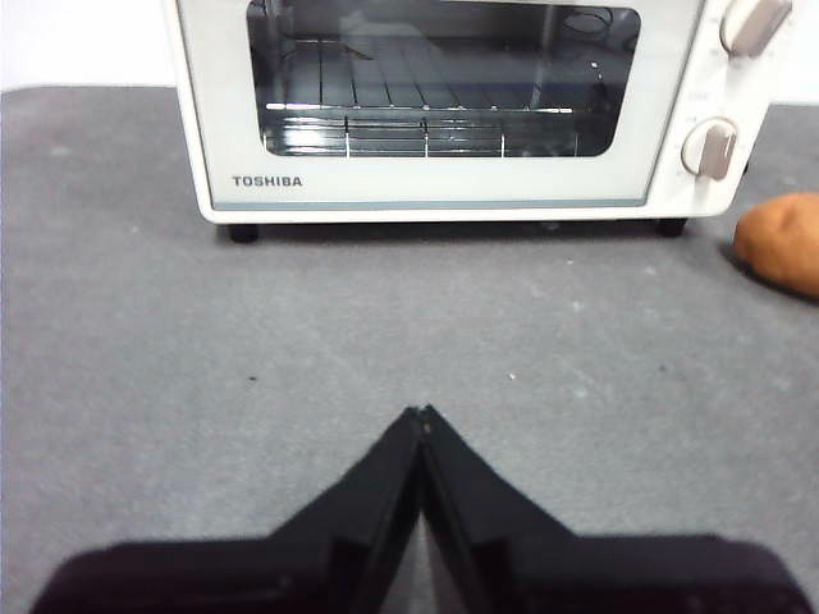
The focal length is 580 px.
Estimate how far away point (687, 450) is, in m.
0.27
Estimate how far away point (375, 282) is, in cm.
37.1
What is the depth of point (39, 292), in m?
0.34
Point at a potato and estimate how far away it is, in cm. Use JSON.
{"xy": [783, 243], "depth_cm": 37.0}
